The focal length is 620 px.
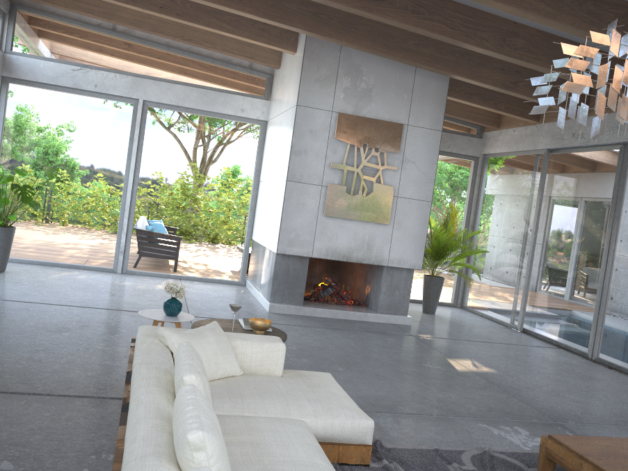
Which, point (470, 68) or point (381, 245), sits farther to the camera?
point (381, 245)

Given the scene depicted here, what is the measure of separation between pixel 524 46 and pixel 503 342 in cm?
378

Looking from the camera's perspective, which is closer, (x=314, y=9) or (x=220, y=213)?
(x=314, y=9)

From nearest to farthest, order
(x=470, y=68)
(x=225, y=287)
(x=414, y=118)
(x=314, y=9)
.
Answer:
(x=314, y=9) < (x=470, y=68) < (x=414, y=118) < (x=225, y=287)

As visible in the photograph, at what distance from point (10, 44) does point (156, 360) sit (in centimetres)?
744

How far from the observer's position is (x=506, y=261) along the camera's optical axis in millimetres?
9786

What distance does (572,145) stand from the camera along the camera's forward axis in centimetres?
847

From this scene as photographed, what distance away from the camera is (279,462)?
2.69 metres

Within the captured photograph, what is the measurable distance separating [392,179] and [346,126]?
3.09 feet

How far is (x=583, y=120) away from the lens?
9.36 ft

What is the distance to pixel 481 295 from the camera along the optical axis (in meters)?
10.4

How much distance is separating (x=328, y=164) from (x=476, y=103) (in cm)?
257

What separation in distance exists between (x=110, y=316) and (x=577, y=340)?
19.2 ft

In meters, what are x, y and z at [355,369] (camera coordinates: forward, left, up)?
(5.70, -0.38, -1.24)

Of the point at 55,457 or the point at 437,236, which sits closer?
the point at 55,457

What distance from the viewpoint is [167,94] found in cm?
943

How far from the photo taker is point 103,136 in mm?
9309

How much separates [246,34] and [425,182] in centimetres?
309

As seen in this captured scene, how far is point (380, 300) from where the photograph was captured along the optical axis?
848 cm

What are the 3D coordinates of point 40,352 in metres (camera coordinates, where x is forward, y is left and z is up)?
(4.88, 2.16, -0.92)

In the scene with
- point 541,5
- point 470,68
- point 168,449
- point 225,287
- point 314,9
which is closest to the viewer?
point 168,449

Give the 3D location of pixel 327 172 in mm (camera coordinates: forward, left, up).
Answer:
(8012, -172, 814)

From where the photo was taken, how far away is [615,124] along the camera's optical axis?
7713mm
